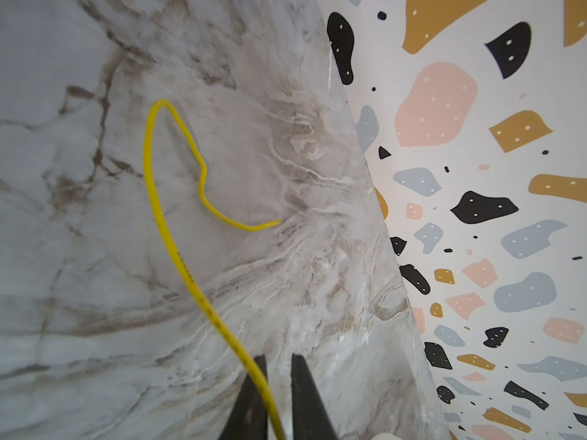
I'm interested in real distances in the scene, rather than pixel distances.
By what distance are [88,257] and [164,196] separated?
0.037 m

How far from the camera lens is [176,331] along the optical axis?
0.373 feet

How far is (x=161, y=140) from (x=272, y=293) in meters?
0.101

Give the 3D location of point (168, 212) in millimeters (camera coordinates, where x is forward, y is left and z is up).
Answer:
(114, 59, 3)

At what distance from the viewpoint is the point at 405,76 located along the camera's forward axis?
20.3 centimetres

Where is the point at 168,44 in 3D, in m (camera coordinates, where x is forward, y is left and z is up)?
(0.118, 0.059, 0.077)

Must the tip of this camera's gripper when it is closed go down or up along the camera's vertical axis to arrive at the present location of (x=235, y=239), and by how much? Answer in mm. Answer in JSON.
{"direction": "up", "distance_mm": 44}

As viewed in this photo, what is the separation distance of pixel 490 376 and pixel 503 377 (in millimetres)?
16

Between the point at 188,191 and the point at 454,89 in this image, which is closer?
the point at 188,191

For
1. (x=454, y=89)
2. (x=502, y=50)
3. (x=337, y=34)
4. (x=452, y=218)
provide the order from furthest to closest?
1. (x=452, y=218)
2. (x=337, y=34)
3. (x=454, y=89)
4. (x=502, y=50)

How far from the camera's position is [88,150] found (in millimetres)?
95

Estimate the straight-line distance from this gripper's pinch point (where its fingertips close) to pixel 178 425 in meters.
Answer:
0.066

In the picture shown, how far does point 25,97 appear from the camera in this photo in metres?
0.083

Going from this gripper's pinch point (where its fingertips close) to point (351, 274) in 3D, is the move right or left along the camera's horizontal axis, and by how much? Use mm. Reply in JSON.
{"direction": "right", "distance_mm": 55}

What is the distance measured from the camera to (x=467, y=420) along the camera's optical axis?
42.5 centimetres

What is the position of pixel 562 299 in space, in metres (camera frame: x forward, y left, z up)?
(0.231, -0.239, -0.066)

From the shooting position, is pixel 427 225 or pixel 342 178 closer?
pixel 342 178

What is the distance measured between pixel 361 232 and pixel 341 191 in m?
0.044

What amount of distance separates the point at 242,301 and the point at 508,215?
0.744 ft

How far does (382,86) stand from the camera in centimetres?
21.6

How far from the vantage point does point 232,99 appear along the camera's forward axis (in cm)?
14.1

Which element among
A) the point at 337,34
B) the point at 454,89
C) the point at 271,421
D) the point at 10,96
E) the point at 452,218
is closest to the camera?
the point at 10,96

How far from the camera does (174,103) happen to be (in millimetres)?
119

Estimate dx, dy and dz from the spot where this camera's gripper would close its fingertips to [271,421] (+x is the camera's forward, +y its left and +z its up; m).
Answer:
(0.029, 0.006, -0.040)

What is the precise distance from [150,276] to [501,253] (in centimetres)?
28.8

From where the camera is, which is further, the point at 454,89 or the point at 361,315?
the point at 361,315

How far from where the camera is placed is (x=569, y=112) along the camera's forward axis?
0.545 ft
